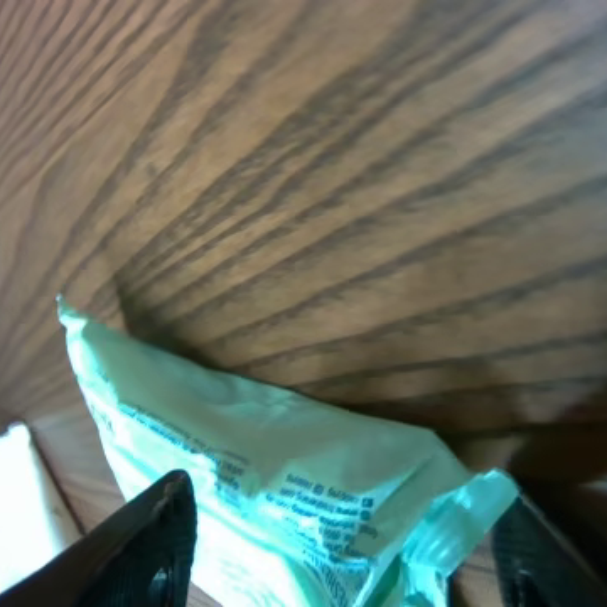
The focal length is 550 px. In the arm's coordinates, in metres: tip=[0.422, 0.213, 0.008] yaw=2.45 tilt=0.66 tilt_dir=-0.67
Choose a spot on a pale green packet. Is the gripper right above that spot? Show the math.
Pale green packet: pixel (346, 511)
Spot straight below the gripper: (342, 501)
Gap right in the image ≈ 0.001 m
Gap up in the image ≈ -0.002 m
Image right, in the arm's axes = (cos(yaw), sin(yaw)) = (cos(2.45), sin(2.45)) = (-0.770, 0.638)
Image up, in the arm's axes = (-sin(yaw), cos(yaw)) = (-0.638, -0.770)
Move = gap right × image right + gap up × image up = 0.001 × (-0.770, 0.638) + (-0.002) × (-0.638, -0.770) = (0.001, 0.002) m
Target = tip + move = (0.422, 0.213) + (0.001, 0.002) = (0.423, 0.215) m
Distance to move = √(0.001² + 0.002²) = 0.002 m
Lined up (within 0.02 m)? 0.002 < 0.02, so yes
